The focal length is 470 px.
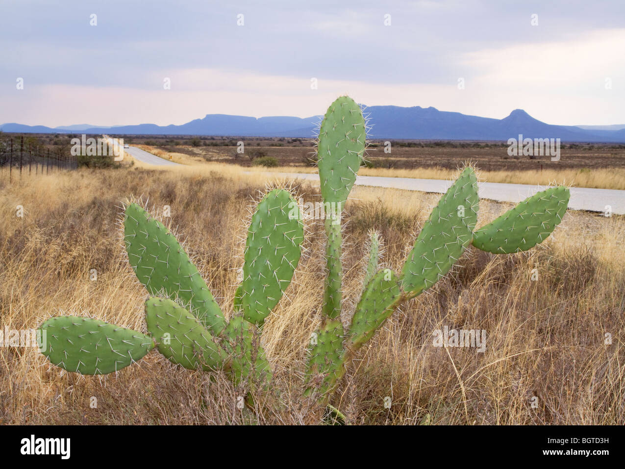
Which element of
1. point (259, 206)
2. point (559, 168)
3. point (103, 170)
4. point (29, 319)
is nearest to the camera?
point (259, 206)

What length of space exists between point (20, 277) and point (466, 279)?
4.67 metres

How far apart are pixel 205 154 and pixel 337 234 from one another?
6622 centimetres

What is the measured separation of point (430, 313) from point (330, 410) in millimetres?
1750

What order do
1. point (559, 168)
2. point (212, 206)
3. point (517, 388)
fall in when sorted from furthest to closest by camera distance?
point (559, 168) > point (212, 206) > point (517, 388)

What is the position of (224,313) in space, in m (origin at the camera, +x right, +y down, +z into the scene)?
(-0.74, 0.66, 3.96)

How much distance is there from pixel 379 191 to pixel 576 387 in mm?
11264

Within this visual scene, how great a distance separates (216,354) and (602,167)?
41570 millimetres

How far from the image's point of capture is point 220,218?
8164 millimetres

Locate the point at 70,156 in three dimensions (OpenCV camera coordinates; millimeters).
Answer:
(-14808, -4752, 29101)

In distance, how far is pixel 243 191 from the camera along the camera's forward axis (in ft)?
39.3

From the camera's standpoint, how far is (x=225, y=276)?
5129mm

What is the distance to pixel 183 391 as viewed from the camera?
2.56m

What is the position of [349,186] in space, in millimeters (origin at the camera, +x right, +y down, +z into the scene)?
(220, -286, 2841)

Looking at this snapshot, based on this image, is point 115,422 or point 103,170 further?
point 103,170

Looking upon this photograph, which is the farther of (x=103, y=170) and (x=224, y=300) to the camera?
(x=103, y=170)

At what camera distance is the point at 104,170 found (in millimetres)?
21999

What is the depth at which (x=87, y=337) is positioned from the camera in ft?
7.15

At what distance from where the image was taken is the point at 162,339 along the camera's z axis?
2.25 metres

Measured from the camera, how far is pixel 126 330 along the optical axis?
2215mm

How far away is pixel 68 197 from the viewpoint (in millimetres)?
10455

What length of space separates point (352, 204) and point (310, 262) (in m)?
4.49

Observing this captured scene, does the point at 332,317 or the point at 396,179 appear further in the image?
the point at 396,179
